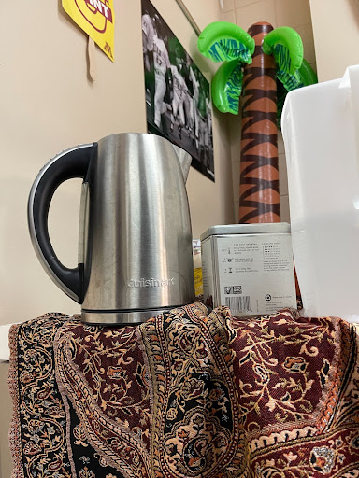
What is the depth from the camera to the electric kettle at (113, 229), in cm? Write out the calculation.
Edges: (111, 134), (111, 324)
Physical size across the line of sight ≈ 24.2 cm
Size in pixels = 324 - 134 = 190 px
Focal length ≈ 370 px
Depth = focal length · physical size / size in pixels = 370 · 24.2 / 190 = 47.1 cm
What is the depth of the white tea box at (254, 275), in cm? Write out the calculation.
Edges: (202, 269), (294, 269)
Physical size across the line of sight ≈ 11.6 cm
Size in pixels = 294 - 202 = 92 px
Depth = focal length · physical size / size in pixels = 370 · 11.6 / 92 = 46.7 cm
